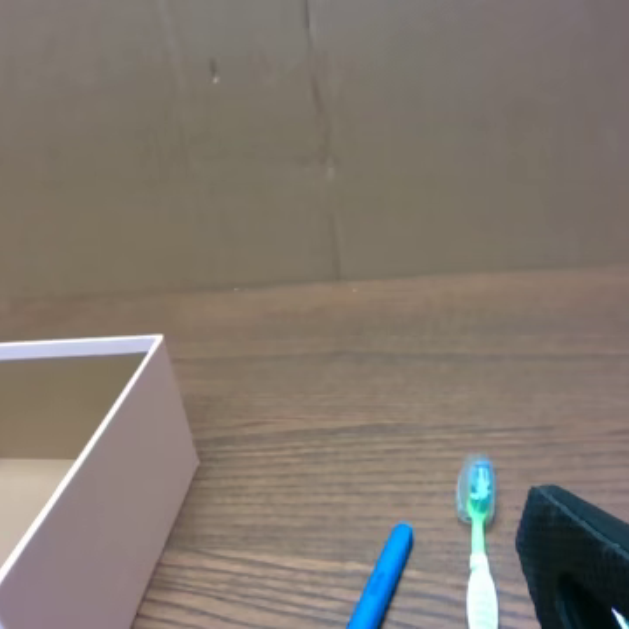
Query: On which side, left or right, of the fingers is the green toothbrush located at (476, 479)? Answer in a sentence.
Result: The answer is right.
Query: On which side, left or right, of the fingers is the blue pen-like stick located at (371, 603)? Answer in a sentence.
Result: The answer is right.
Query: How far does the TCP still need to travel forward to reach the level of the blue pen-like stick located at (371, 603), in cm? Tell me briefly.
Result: Roughly 11.2 centimeters ahead of the tips.
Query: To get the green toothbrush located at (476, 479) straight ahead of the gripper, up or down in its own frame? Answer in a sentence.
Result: Move the gripper down.
